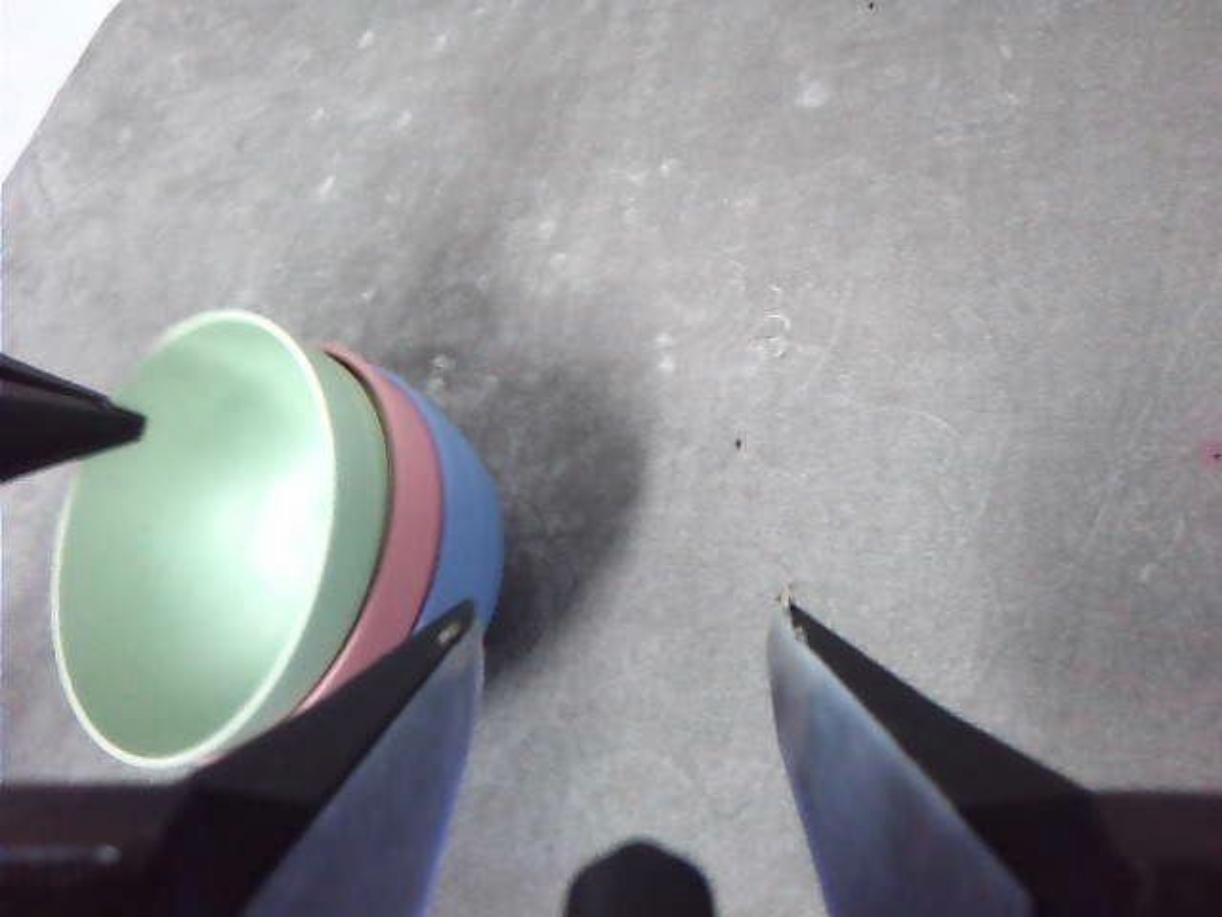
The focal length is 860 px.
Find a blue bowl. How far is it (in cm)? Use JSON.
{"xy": [472, 533], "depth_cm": 27.9}
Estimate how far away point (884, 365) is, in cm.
33.0
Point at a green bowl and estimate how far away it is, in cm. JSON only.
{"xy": [218, 549], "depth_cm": 33.0}
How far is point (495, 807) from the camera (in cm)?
32.1
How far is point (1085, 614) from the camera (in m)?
0.265
